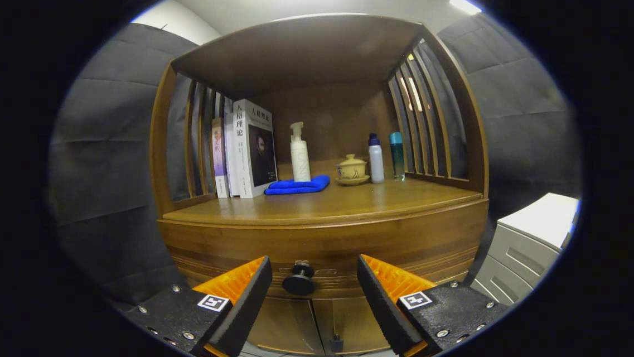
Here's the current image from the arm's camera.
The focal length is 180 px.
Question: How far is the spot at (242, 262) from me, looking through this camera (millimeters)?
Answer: about 222 millimeters

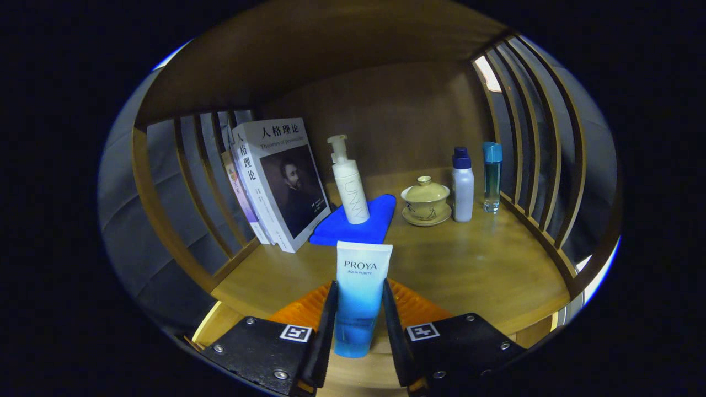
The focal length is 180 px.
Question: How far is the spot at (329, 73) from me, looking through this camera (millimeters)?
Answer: about 292 millimeters

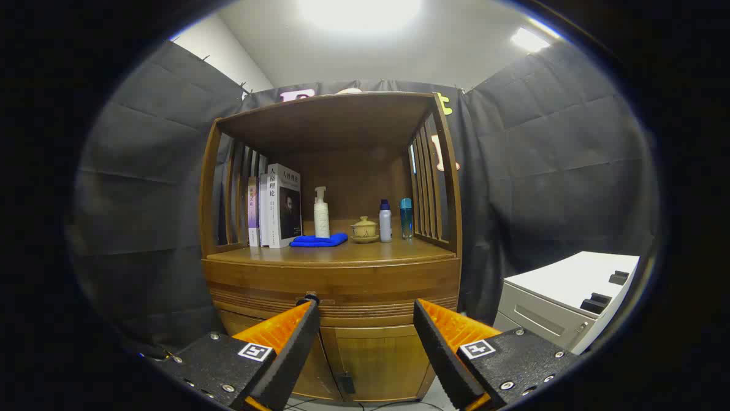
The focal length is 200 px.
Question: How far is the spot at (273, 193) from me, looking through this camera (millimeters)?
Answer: about 540 millimeters

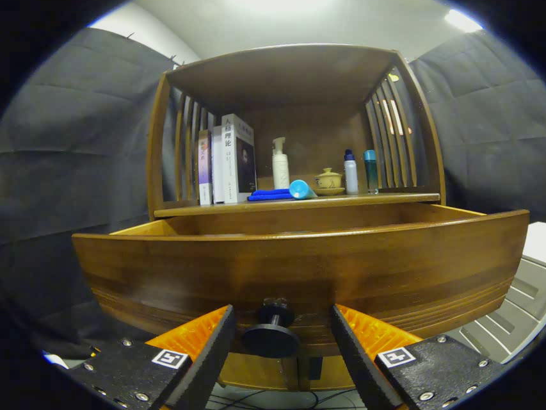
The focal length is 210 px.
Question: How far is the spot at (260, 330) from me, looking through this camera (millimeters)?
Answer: about 108 millimeters

